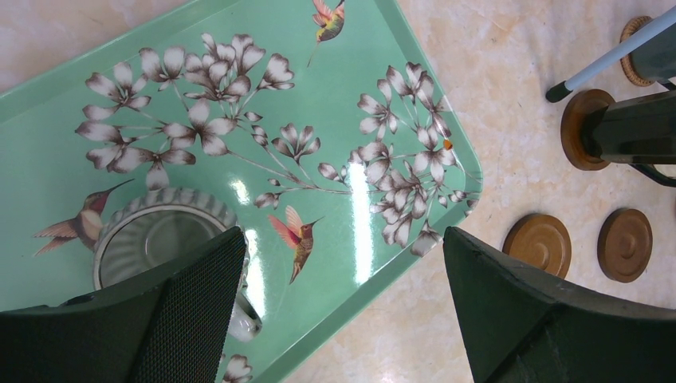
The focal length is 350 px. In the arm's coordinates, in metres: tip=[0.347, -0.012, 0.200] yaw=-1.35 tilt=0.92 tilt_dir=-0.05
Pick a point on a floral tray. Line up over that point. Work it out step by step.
Floral tray: at (160, 112)
Where the gripper would land: (277, 213)
Offset right in the image: about -0.096 m
Offset up in the image: about 0.083 m
Image right, in the arm's axes = (cos(yaw), sin(yaw)) = (cos(-1.35), sin(-1.35)) = (0.219, -0.976)
Image up, in the arm's axes = (-sin(yaw), cos(yaw)) = (0.976, 0.219)
Move = offset right * image right + offset up * image up = -0.096 * (0.219, -0.976) + 0.083 * (0.976, 0.219) = (0.060, 0.112) m
Target = tip + move = (0.347, -0.012) + (0.060, 0.112) = (0.407, 0.100) m
Length of the move = sqrt(0.060^2 + 0.112^2) = 0.127 m
Lined up before moving (within 0.02 m)? 0.127 >= 0.02, so no
